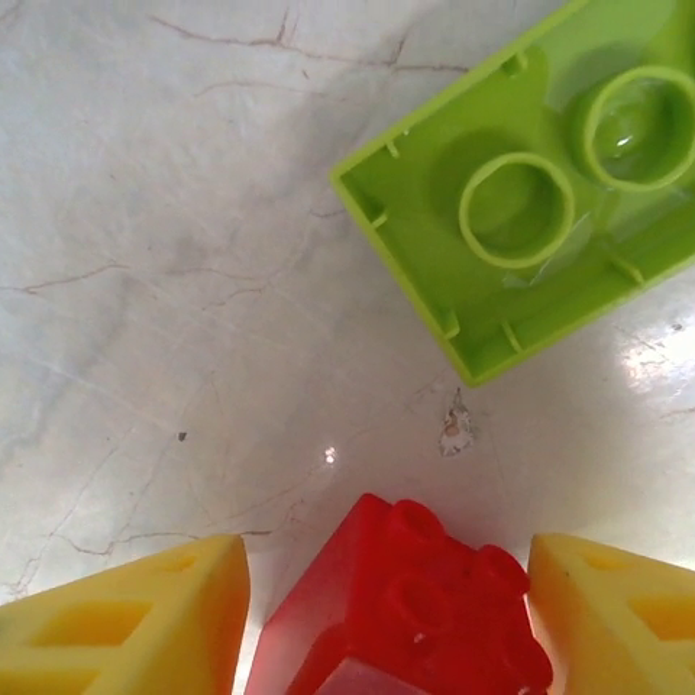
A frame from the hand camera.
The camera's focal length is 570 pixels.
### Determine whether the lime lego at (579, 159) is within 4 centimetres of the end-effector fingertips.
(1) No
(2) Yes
1

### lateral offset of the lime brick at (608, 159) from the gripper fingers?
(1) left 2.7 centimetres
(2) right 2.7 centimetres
2

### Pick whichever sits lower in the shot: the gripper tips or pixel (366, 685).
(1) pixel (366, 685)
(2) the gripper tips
1

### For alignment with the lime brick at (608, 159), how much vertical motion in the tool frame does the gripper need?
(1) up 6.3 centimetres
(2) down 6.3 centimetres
1

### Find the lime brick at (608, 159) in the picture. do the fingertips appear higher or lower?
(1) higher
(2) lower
2

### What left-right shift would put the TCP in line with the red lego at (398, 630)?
right 0.1 centimetres

